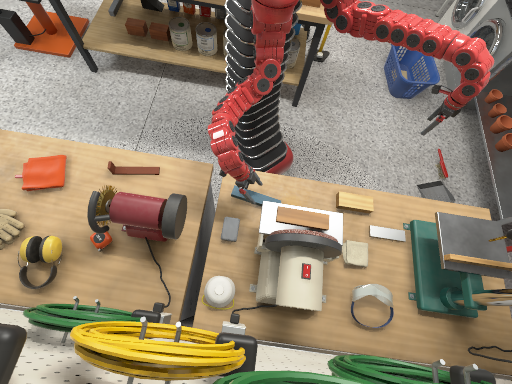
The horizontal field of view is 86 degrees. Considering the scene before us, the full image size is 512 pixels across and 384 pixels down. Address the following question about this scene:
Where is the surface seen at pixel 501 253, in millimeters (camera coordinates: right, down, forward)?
(922, 231, 1023)

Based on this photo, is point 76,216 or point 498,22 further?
point 498,22

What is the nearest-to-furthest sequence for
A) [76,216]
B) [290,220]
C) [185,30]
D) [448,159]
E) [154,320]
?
[154,320] → [290,220] → [76,216] → [185,30] → [448,159]

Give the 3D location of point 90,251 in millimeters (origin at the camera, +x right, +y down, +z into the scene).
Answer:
(-657, 236, 1081)

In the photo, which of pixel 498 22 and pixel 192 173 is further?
pixel 498 22

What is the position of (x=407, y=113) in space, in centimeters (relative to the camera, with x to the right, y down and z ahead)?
(148.6, -77.0, 267.1)

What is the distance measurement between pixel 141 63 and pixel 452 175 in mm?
3061

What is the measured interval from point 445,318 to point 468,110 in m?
2.54

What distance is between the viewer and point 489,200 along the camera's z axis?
93.97 inches

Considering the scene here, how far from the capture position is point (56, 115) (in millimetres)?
2308

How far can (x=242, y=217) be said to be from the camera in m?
1.19

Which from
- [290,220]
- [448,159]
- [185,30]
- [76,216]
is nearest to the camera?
[290,220]

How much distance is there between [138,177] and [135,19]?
1.85 meters

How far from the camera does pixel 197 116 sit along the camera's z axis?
243.4 centimetres

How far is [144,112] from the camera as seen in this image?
2399 millimetres

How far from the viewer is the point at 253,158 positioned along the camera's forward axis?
76.49 inches

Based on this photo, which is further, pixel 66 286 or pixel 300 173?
pixel 300 173

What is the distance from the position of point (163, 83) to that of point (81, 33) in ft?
3.24

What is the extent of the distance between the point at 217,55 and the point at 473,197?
2.56 meters

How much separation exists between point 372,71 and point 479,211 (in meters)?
2.05

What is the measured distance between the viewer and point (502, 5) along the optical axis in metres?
2.31

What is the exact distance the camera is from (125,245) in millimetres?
1102

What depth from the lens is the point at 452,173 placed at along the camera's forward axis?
245.7 centimetres
